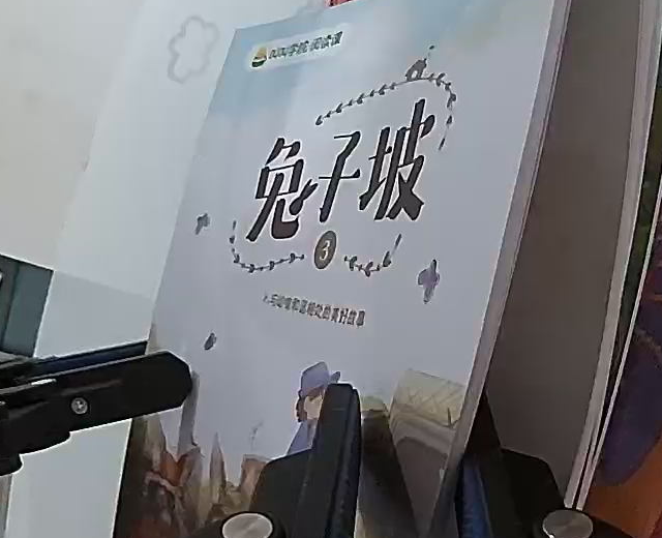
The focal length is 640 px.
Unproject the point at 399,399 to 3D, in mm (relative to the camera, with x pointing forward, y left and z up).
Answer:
(120, -13, -25)

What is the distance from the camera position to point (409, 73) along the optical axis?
148 mm

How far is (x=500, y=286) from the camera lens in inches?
4.24

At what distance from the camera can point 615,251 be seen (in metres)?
0.11

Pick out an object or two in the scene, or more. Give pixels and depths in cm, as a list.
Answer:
- white pages (606, 130): 11.8 cm

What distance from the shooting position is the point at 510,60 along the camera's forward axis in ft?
0.38

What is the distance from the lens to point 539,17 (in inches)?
4.38

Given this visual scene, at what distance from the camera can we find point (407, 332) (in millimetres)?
124

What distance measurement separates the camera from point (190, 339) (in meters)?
0.21

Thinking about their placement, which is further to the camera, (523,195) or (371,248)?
(371,248)

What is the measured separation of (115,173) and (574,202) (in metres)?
0.41

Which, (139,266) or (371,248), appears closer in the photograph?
(371,248)

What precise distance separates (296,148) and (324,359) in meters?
0.07

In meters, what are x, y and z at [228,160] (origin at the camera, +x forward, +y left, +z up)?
(0.220, 0.037, 0.038)

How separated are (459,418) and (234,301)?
0.335 feet

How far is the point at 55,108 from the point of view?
1246 millimetres

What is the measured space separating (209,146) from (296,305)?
98 millimetres

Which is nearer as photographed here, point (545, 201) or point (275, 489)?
point (275, 489)
